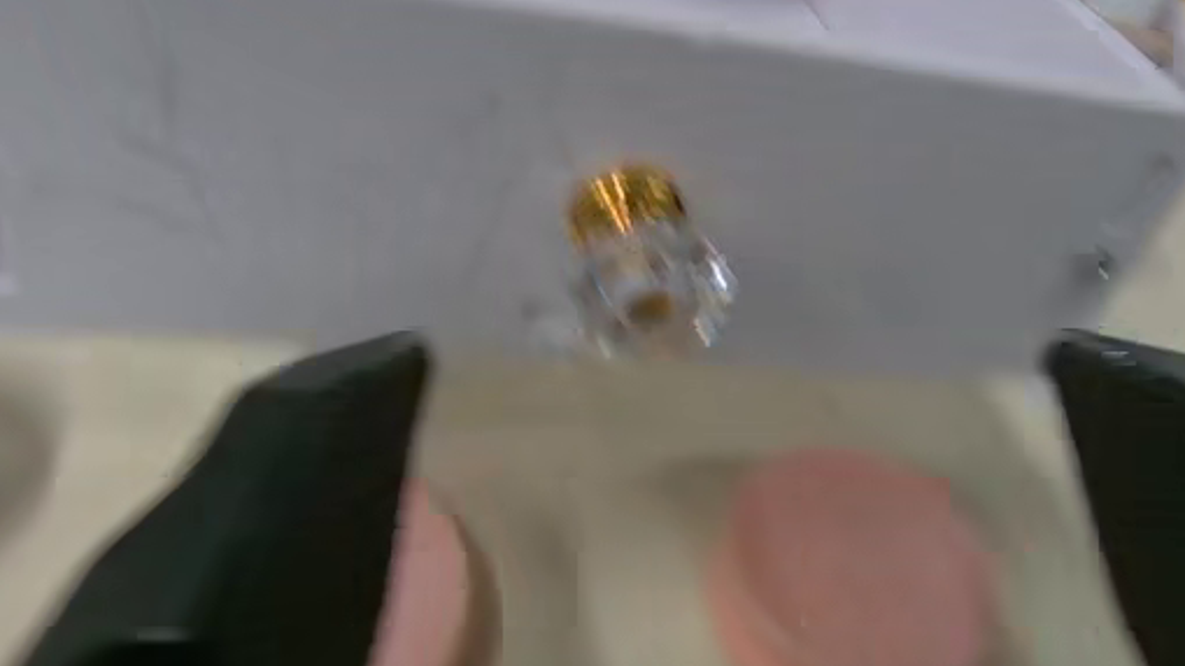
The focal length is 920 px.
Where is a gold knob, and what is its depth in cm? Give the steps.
Pixel: (636, 245)
Endpoints: (647, 165), (655, 349)
Size in the image = √((655 − 647)² + (349 − 165)²) = 184 px
True size ≈ 2.0 cm
Distance from the camera = focal length × true size ÷ size in the image = 920 × 2.0 ÷ 184 = 10.0 cm
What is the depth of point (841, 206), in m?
0.116
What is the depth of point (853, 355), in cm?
13.0
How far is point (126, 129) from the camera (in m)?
0.096
